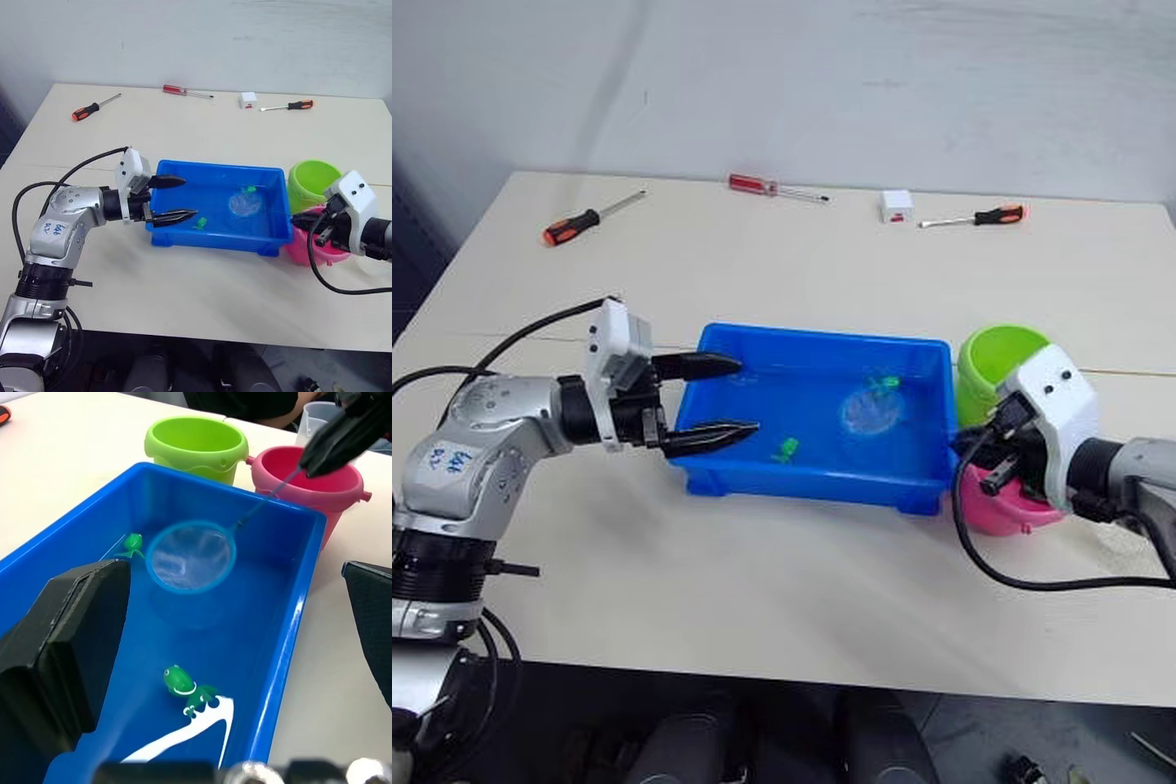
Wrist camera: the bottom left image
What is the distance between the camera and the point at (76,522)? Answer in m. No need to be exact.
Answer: About 0.24 m.
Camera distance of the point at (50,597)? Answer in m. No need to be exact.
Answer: Around 0.07 m.
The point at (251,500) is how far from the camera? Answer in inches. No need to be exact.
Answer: Depth: 10 in.
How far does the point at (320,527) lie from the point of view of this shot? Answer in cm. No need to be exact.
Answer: 23 cm from the camera.
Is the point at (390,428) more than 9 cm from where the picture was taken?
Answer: Yes.
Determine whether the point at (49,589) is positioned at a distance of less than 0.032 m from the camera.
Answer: No.
